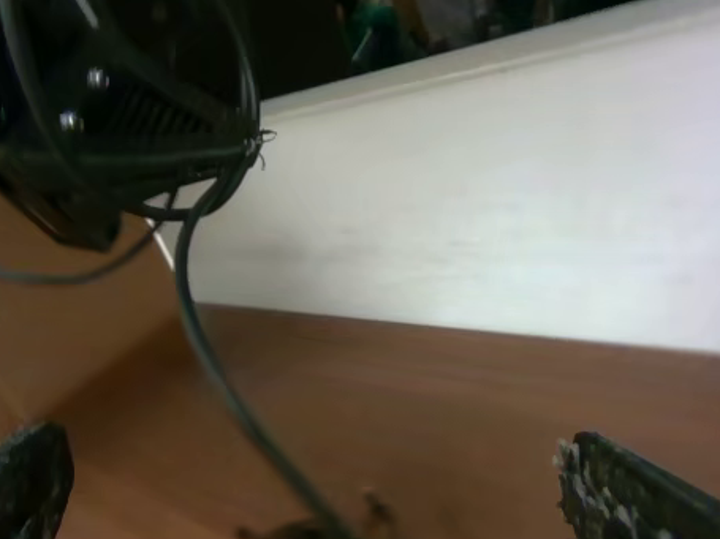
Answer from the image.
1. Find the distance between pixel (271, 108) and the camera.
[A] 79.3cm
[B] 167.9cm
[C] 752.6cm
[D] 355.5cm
[A]
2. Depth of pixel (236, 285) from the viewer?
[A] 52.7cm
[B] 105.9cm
[B]
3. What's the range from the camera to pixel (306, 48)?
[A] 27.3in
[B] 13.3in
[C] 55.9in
[C]
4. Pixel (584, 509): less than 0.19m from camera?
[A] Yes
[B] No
[A]
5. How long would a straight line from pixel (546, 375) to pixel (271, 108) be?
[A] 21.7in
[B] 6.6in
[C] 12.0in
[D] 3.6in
[A]
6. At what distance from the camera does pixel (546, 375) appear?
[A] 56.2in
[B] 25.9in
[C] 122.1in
[B]
